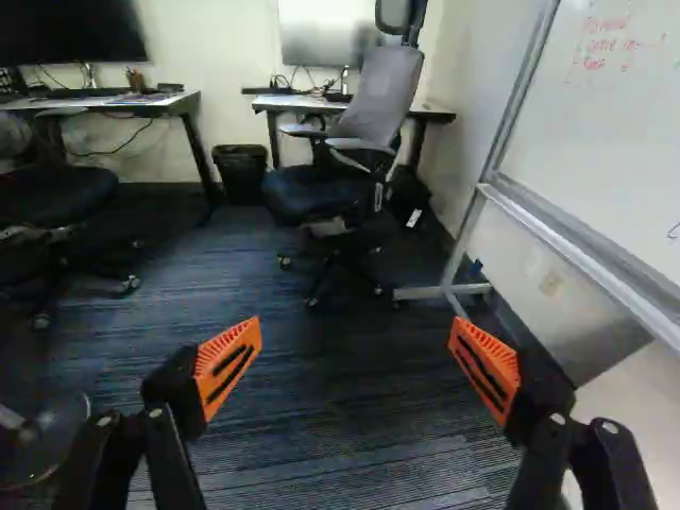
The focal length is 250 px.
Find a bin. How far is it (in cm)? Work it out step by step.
Location: (241, 171)
Endpoints: (239, 145), (239, 204)
Size in pixels = 204 − 145 = 59 px
Real size ≈ 46.2 cm
Depth = focal length × real size ÷ size in pixels = 250 × 46.2 ÷ 59 = 195.8 cm
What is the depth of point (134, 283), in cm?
133.2
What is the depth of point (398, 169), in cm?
228.7
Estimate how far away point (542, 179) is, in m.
0.72
